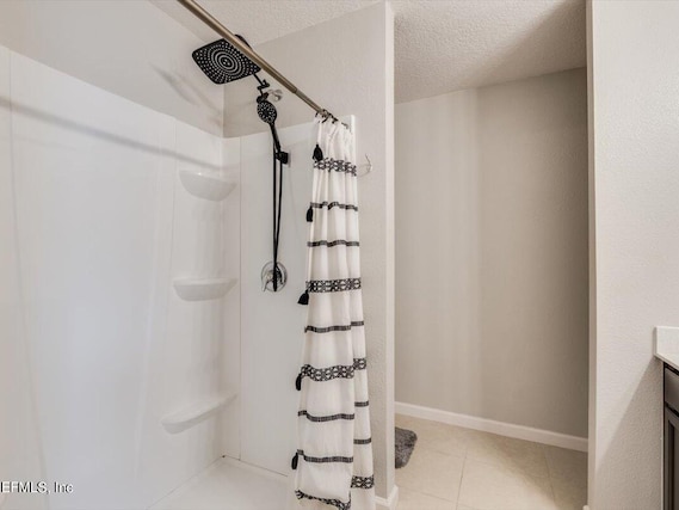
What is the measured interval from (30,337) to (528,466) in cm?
255

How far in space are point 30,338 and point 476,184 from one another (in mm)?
2587

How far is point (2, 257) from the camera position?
1035mm

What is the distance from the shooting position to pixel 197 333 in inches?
67.9

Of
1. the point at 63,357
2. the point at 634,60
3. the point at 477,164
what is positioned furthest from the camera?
the point at 477,164

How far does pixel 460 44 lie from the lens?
1.91m

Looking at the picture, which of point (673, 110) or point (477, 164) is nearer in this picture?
point (673, 110)

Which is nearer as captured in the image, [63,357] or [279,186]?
[63,357]

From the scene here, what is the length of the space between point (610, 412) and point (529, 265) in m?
1.04

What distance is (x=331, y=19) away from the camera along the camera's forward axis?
1689mm

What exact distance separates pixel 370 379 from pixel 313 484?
1.64 ft

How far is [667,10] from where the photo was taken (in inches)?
53.8

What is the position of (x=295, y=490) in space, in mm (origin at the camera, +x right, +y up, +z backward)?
(-194, -1012, -1380)

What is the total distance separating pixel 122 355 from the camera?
137 cm

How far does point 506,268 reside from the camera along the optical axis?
2324 mm

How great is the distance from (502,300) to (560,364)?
0.52 m

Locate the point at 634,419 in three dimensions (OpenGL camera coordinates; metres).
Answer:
(1.23, -0.69, -1.41)

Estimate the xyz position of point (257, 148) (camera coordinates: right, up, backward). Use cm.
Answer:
(-47, 60, -180)

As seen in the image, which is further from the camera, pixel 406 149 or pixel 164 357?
pixel 406 149

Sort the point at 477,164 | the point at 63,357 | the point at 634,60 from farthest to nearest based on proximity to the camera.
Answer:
the point at 477,164, the point at 634,60, the point at 63,357

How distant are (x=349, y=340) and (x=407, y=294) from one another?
1308 mm

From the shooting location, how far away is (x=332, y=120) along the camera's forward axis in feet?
4.92

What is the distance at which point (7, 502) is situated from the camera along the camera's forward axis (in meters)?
1.02
